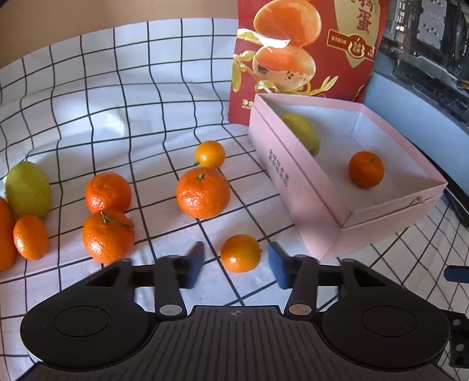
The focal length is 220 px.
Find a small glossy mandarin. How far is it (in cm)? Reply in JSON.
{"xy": [240, 253], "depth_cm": 15.1}
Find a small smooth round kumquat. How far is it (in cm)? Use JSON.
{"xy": [210, 154], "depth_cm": 22.4}
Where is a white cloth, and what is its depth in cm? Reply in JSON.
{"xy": [117, 97], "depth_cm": 21.8}
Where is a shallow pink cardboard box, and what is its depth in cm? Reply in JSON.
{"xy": [296, 188], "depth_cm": 18.9}
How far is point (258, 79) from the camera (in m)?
0.27
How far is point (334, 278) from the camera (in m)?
0.08
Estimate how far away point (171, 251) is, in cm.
17.1
